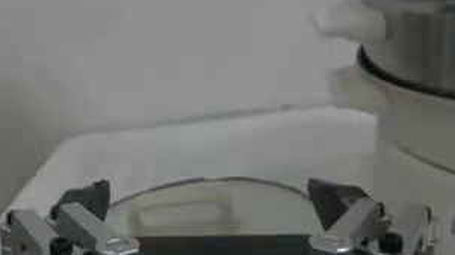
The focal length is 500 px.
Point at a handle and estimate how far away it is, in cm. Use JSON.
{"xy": [352, 21], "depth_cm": 37.6}
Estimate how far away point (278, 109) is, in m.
0.750
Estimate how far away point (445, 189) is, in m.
0.349
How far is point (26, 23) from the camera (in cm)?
76.1
